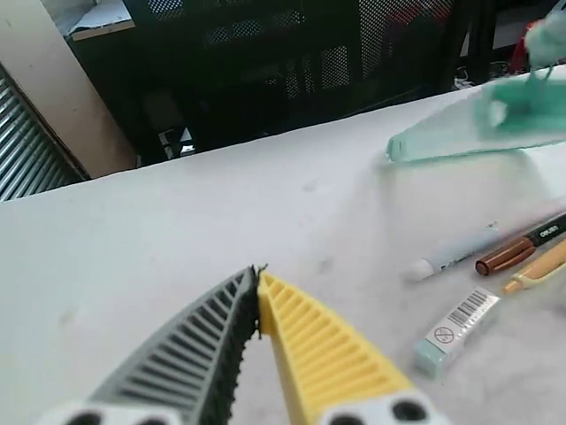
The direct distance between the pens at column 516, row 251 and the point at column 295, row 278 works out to 14.8 cm.
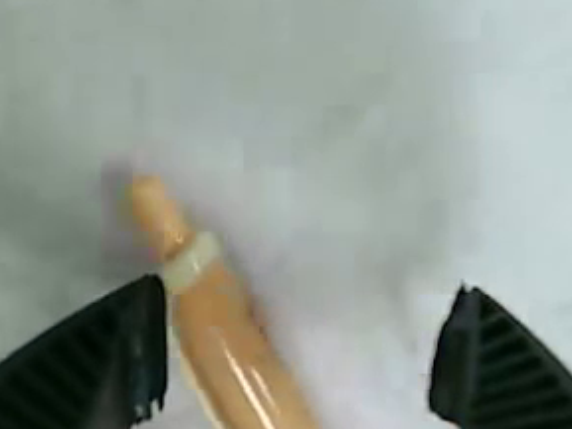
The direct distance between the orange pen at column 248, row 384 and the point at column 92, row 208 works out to 4.0 cm.
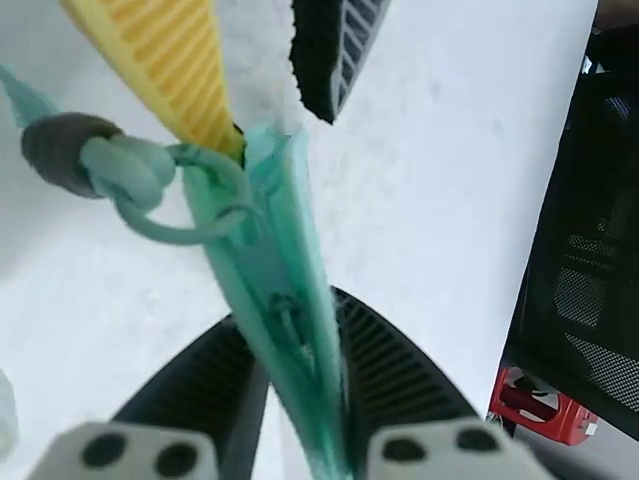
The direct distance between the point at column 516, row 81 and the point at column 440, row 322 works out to 23.4 cm.
